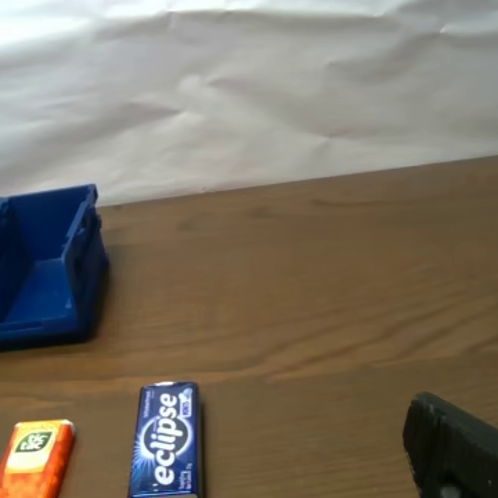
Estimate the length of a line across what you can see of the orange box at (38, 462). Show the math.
Physical span ≈ 3.9 cm
Opposite edges: (6, 452), (65, 470)
Apparent span = √((65 − 6)² + (470 − 452)²) = 62 px
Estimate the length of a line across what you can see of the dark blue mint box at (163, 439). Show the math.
Physical span ≈ 3.9 cm
Opposite edges: (135, 440), (201, 438)
Apparent span = √((201 − 135)² + (440 − 438)²) = 66 px
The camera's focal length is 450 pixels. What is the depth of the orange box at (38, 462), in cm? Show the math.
Depth = focal length × physical span ÷ apparent span = 450 × 3.9 ÷ 62 = 28.3 cm
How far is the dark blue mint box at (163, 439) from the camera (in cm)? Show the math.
Depth = focal length × physical span ÷ apparent span = 450 × 3.9 ÷ 66 = 26.6 cm
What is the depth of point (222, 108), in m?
0.567
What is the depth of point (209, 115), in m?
0.570
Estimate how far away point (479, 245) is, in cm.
43.8
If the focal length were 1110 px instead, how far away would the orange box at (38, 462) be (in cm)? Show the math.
Depth = focal length × physical span ÷ apparent span = 1110 × 3.9 ÷ 62 = 69.8 cm
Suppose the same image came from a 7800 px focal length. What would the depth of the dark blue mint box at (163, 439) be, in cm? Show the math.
Depth = focal length × physical span ÷ apparent span = 7800 × 3.9 ÷ 66 = 460.9 cm
